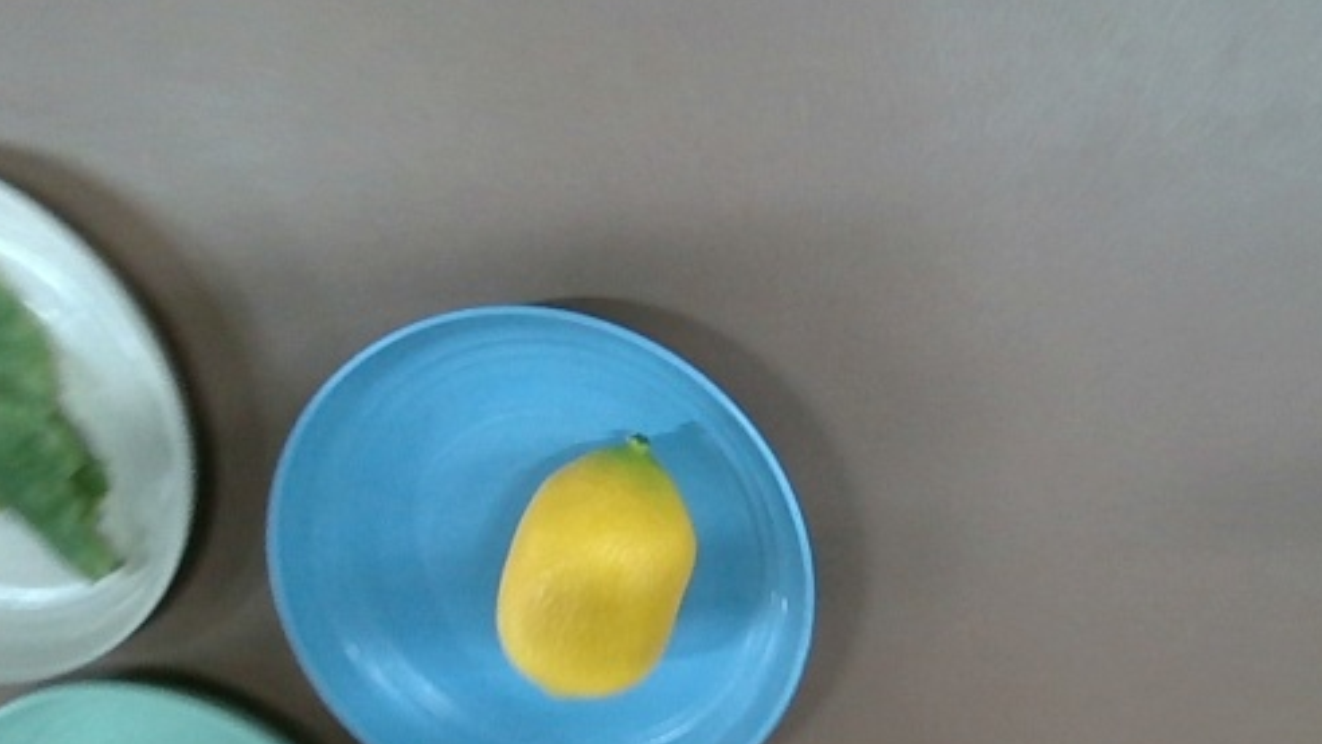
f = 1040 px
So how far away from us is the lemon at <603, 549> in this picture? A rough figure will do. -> 13 in
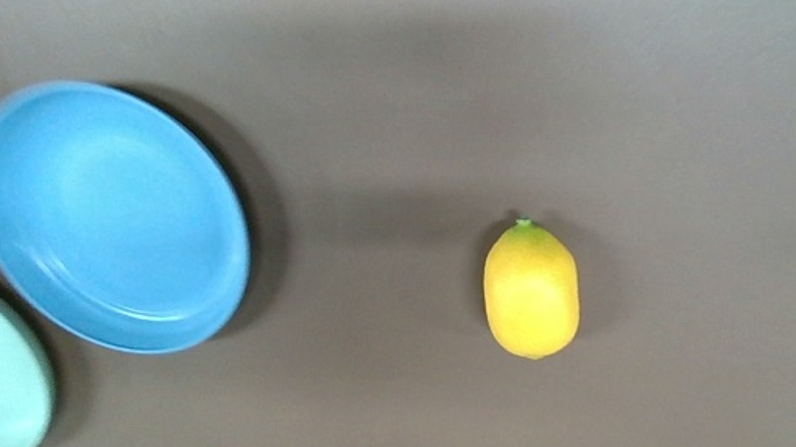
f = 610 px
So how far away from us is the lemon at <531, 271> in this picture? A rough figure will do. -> 14 in
